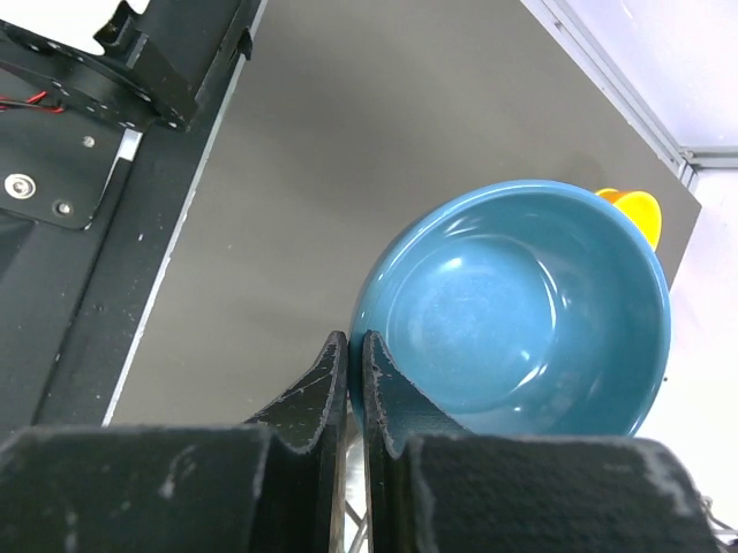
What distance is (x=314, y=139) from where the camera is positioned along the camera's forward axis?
332 millimetres

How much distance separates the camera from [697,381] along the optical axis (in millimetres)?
640

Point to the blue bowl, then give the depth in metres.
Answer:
(519, 311), 0.186 metres

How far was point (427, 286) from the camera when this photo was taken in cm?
17.4

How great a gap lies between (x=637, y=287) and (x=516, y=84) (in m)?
0.329

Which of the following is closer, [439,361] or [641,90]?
[439,361]

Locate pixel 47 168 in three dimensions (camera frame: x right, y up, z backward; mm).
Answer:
(-175, 61, -243)

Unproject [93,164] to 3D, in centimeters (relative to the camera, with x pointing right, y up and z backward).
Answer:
(-15.6, 6.6, -25.4)

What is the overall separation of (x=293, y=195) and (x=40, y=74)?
18.7 cm

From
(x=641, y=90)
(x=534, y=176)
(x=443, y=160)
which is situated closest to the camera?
(x=443, y=160)

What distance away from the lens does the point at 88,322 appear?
287mm

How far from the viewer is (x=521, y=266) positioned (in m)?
0.180

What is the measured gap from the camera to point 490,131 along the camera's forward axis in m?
0.423

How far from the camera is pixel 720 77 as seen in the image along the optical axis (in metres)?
0.537

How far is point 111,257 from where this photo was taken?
28.9 centimetres

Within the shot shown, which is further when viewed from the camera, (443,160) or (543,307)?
(443,160)

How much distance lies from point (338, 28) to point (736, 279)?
25.84 inches

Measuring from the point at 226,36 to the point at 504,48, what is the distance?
315mm
